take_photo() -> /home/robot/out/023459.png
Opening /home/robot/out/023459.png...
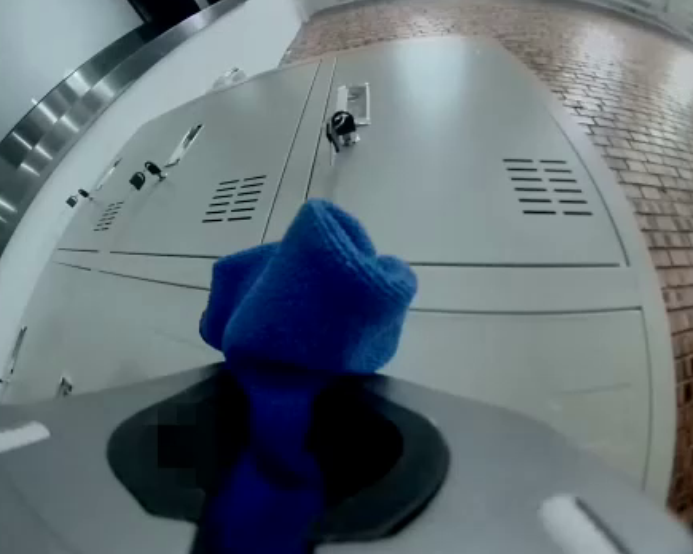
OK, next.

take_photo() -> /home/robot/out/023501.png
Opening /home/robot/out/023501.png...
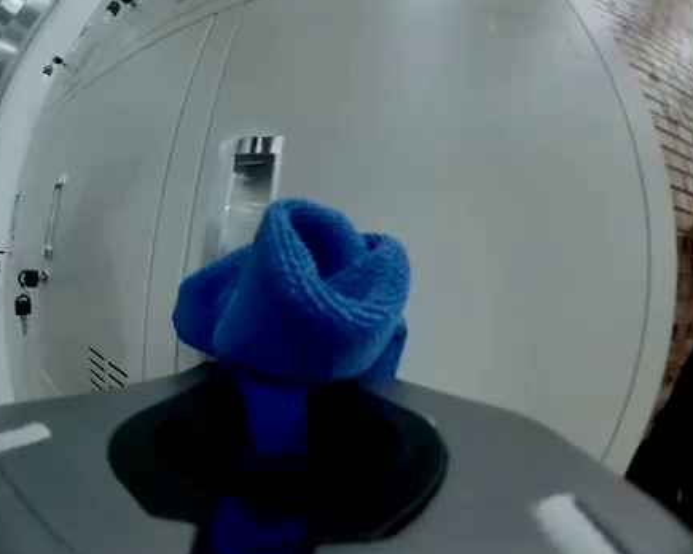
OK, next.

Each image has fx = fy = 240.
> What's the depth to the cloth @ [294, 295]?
0.055 m, roughly.
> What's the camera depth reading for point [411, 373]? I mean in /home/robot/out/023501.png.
Around 0.107 m.
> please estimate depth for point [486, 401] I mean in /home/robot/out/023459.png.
Approximately 0.124 m.
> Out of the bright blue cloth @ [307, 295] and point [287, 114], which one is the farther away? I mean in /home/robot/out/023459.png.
Point [287, 114] is more distant.
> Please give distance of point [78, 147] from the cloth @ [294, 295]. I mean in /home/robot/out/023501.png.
Best guess: 0.334 m.
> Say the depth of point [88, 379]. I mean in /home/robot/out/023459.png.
0.158 m, roughly.
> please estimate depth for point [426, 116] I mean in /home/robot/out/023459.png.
About 0.223 m from the camera.
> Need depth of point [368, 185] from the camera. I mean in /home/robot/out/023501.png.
It's roughly 0.107 m from the lens.
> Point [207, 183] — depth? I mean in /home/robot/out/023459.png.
Approximately 0.244 m.
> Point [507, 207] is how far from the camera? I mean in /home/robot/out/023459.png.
Point [507, 207] sits about 0.168 m away.
